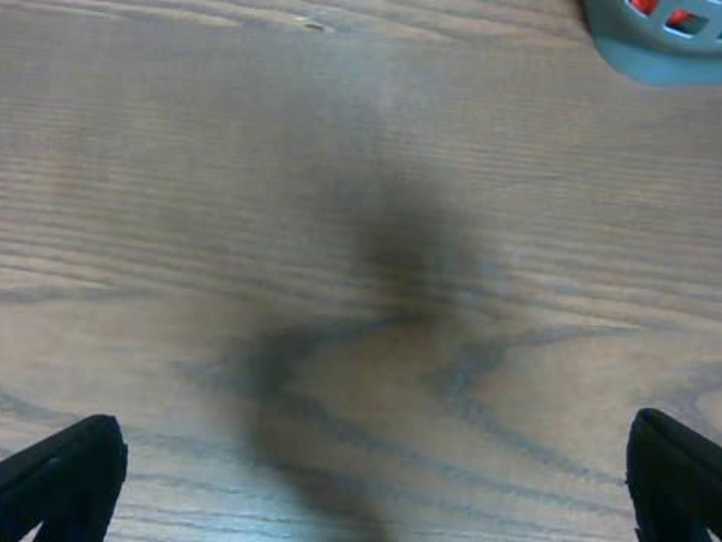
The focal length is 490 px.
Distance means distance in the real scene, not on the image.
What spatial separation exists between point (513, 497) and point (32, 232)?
0.28 metres

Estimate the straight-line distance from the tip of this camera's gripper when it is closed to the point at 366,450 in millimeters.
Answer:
138

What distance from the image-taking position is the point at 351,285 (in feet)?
0.82

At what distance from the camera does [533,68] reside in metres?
0.30

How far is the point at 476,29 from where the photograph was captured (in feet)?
1.02

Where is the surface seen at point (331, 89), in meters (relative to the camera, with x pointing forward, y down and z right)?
(0.293, -0.109, -0.018)

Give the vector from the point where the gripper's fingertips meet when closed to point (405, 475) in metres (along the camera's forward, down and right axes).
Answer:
(0.126, 0.058, 0.022)

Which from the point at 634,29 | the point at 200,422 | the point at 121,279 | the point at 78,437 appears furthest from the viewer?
the point at 634,29

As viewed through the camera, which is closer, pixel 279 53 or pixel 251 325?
pixel 251 325

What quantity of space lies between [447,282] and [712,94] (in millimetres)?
209

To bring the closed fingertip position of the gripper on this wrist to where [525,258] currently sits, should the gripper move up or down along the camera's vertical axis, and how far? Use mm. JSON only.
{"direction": "up", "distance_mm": 41}

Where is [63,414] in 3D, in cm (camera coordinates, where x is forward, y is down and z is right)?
(22.6, 6.8, -14.0)

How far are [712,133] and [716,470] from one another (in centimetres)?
28.8

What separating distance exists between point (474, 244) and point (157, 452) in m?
0.19

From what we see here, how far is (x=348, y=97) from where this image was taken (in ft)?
0.96

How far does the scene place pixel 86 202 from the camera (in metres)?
0.26

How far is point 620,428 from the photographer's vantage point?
0.23m

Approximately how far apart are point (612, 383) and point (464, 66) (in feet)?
0.65

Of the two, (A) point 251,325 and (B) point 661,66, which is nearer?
(A) point 251,325

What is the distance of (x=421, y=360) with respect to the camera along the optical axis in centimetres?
23.9

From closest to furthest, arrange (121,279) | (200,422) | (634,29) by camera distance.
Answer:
(200,422)
(121,279)
(634,29)

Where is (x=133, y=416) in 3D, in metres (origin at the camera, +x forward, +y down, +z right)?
(0.227, 0.068, -0.107)

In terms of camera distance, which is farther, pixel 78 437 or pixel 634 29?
pixel 634 29

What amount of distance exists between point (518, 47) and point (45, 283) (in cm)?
30.5

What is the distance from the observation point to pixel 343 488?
218mm

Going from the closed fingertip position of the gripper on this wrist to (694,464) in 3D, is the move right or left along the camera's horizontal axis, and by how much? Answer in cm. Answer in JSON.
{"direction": "right", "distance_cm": 5.4}

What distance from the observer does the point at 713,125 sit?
28.9 centimetres
